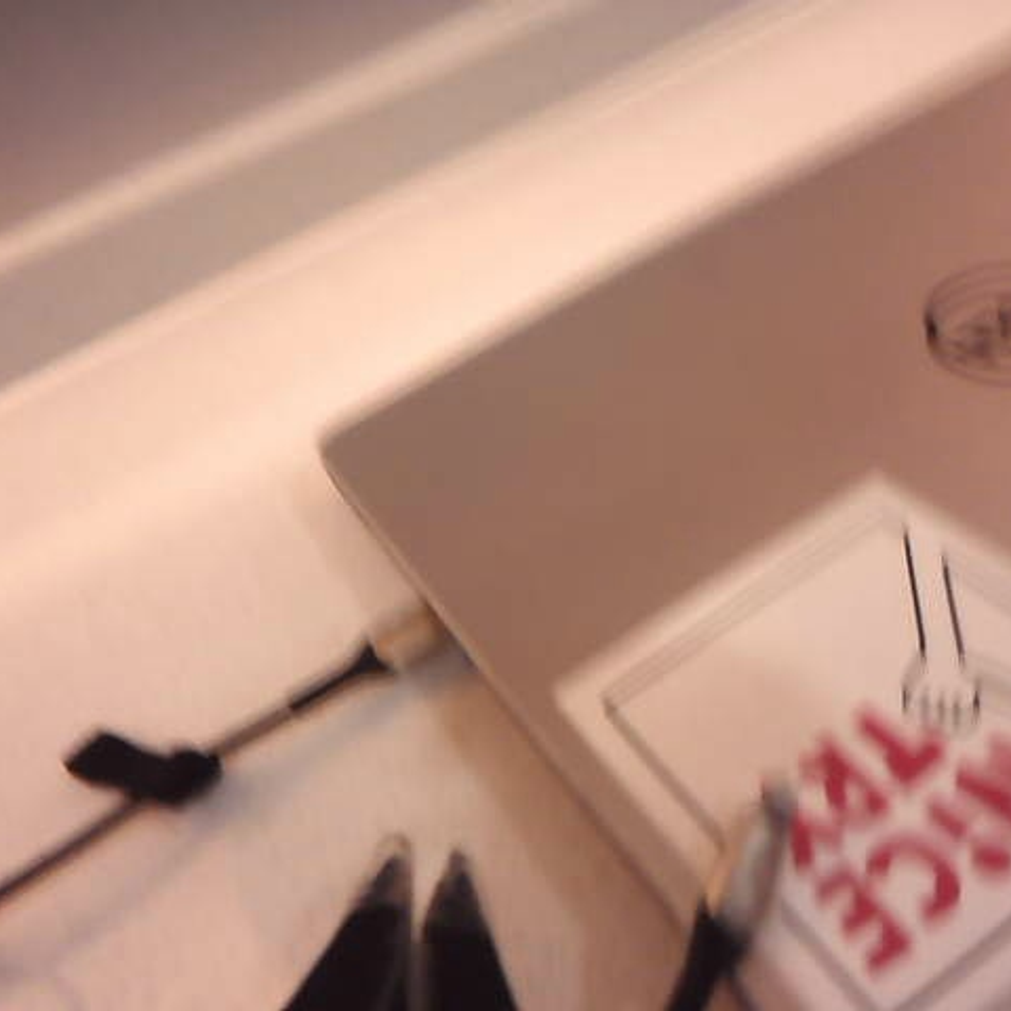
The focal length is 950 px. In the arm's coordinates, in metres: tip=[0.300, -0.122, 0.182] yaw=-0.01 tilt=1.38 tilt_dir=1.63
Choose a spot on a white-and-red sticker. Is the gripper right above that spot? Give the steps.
White-and-red sticker: at (917, 780)
Going straight down, the gripper lands: below the picture
Offset right in the picture: about 0.059 m
Offset up in the picture: about 0.051 m
Picture right, in the arm's axes = (cos(yaw), sin(yaw)) = (cos(-0.01), sin(-0.01)) = (1.000, -0.010)
Picture up, in the arm's axes = (-sin(yaw), cos(yaw)) = (0.010, 1.000)
Move = offset right * picture right + offset up * picture up = 0.059 * (1.000, -0.010) + 0.051 * (0.010, 1.000) = (0.060, 0.050) m
Target = tip + move = (0.300, -0.122) + (0.060, 0.050) = (0.360, -0.072) m
Length of the move = sqrt(0.060^2 + 0.050^2) = 0.078 m
Lined up (within 0.02 m)? 0.078 >= 0.02, so no
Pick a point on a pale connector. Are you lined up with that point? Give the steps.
Pale connector: at (405, 635)
Going straight down, the gripper lands: below the picture
Offset right in the picture: about -0.043 m
Offset up in the picture: about 0.110 m
Picture right, in the arm's axes = (cos(yaw), sin(yaw)) = (cos(-0.01), sin(-0.01)) = (1.000, -0.010)
Picture up, in the arm's axes = (-sin(yaw), cos(yaw)) = (0.010, 1.000)
Move = offset right * picture right + offset up * picture up = -0.043 * (1.000, -0.010) + 0.110 * (0.010, 1.000) = (-0.042, 0.110) m
Target = tip + move = (0.300, -0.122) + (-0.042, 0.110) = (0.258, -0.012) m
Length of the move = sqrt((-0.042)^2 + 0.110^2) = 0.118 m
Lined up (within 0.02 m)? 0.118 >= 0.02, so no
